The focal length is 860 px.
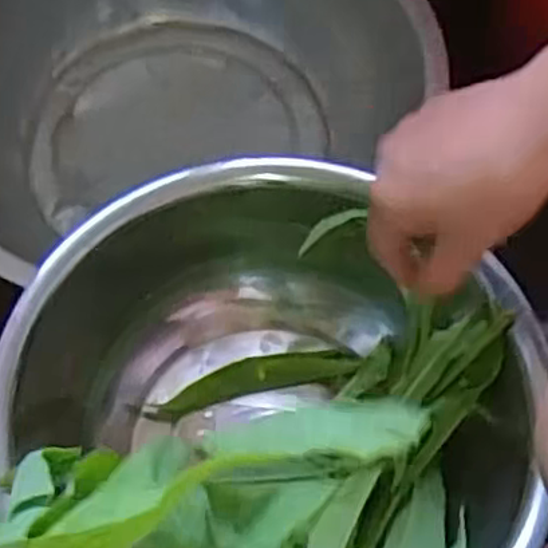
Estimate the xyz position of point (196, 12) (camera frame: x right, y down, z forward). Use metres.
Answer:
(-0.072, -0.232, 0.817)

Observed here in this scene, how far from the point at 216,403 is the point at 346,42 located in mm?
365

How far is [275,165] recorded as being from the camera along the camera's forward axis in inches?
20.89

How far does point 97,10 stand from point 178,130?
13.5cm

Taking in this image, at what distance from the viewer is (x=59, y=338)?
61.4cm

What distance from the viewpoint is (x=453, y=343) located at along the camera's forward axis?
1.665 feet

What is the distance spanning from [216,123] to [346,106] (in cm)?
12.3

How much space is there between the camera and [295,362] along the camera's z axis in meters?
0.56

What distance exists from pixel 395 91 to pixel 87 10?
0.28m

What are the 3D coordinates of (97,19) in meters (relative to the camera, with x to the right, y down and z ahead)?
(-0.161, -0.224, 0.803)

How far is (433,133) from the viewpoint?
0.41 meters

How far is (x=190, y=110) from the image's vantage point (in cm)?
78.6

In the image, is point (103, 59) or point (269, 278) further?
point (103, 59)

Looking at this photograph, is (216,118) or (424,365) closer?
(424,365)

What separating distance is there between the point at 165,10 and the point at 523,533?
577mm

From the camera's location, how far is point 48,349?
61.7 centimetres

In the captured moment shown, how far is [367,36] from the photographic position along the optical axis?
77.0cm

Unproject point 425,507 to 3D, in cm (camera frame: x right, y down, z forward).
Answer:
(8.9, 13.8, 49.8)

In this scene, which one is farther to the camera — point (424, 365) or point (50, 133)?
point (50, 133)

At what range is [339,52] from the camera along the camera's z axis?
0.78m

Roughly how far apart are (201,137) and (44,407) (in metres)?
0.28
